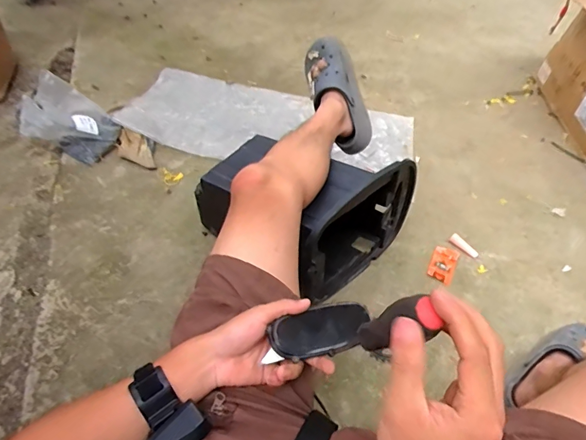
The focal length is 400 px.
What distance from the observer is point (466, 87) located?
1368 mm

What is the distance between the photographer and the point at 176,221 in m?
0.891

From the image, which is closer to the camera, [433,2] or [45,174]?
[45,174]

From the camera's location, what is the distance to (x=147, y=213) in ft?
2.886

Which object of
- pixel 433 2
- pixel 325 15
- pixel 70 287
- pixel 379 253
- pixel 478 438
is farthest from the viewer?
pixel 433 2

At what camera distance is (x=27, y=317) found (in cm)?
71.7

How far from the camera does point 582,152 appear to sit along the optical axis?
1198 millimetres

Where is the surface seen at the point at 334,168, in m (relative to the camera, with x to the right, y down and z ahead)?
(0.079, -0.098, 0.760)

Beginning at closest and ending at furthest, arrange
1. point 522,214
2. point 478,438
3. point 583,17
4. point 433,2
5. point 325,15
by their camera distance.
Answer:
point 478,438, point 522,214, point 583,17, point 325,15, point 433,2

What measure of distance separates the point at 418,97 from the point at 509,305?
0.755 metres

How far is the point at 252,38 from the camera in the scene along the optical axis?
1.442 m

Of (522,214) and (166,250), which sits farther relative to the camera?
(522,214)

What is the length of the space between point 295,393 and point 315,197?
33.6 cm

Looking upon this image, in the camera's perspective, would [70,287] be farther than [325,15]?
No

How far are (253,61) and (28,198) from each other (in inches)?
32.86

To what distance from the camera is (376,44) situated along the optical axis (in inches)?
60.04

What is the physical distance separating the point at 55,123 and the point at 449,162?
3.316 feet

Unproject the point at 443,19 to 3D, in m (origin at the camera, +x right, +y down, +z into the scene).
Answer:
(0.656, -0.872, 1.730)

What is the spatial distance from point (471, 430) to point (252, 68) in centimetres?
130.9

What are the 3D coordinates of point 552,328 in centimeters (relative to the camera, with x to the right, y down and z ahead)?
(51.6, 21.6, 80.0)

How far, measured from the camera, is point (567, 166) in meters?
1.152

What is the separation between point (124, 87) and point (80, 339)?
2.477 feet

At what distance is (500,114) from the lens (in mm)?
1282
